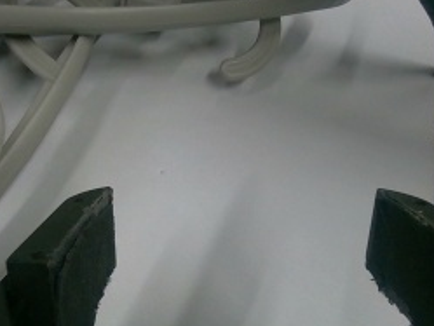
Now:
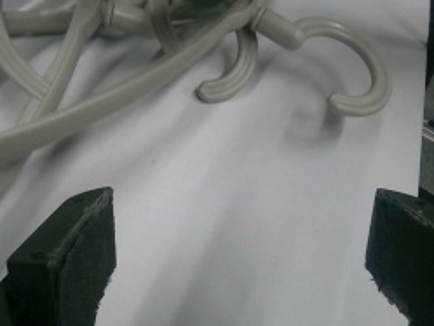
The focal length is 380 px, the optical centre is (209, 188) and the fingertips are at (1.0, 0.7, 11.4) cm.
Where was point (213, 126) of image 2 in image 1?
[228, 113]
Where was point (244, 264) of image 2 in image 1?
[252, 264]
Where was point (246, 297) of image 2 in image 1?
[254, 299]
